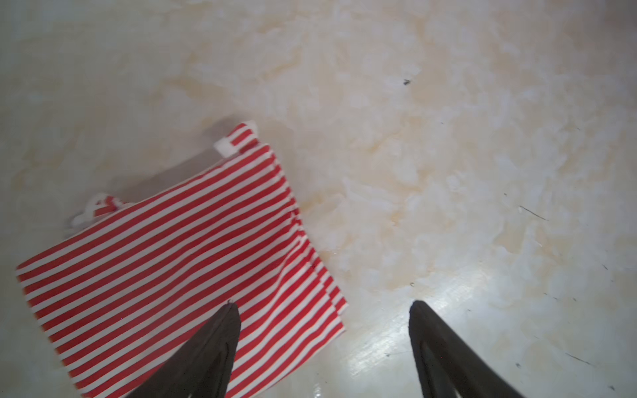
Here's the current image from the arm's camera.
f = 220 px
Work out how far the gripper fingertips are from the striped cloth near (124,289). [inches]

About 6.9 in.

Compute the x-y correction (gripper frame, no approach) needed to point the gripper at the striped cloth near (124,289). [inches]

Left: 6.0 in and down: 2.1 in.

